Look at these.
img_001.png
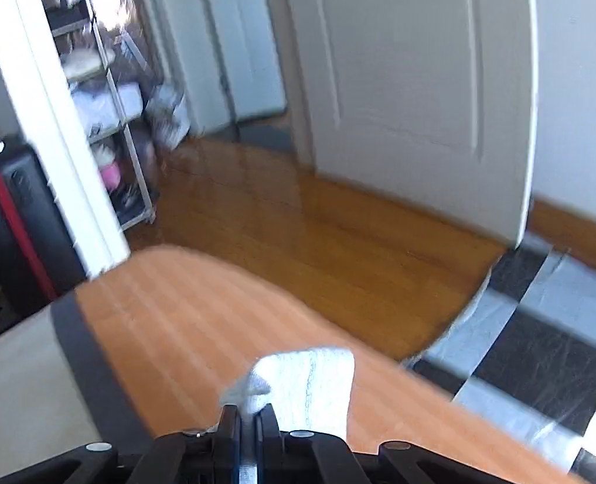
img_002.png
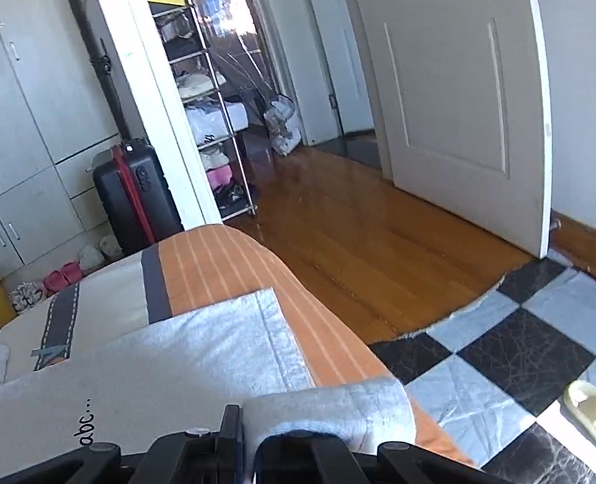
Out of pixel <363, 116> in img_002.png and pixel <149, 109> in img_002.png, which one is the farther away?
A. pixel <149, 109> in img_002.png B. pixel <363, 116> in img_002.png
B
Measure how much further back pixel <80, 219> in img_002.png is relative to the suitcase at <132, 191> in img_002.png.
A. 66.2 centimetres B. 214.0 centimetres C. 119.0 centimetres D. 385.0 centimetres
A
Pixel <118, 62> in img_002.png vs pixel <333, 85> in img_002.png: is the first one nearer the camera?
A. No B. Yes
B
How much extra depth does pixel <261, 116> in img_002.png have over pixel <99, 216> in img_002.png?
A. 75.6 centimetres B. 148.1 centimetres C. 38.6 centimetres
A
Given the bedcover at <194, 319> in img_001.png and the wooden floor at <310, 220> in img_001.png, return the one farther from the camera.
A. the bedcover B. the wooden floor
B
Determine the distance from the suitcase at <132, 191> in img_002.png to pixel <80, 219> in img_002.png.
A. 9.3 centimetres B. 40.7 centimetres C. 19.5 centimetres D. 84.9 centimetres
D
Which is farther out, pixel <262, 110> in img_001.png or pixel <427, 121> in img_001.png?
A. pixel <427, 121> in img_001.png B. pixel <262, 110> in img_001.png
B
